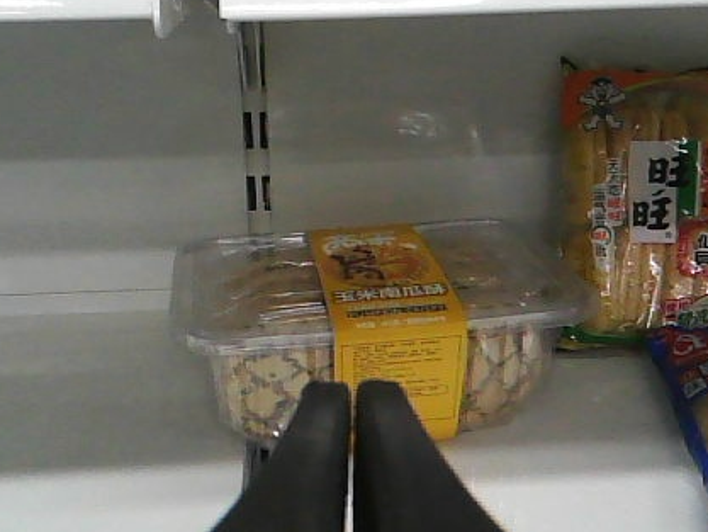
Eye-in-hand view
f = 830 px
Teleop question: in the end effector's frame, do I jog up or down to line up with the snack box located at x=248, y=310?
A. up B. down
B
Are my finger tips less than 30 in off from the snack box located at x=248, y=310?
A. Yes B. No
A
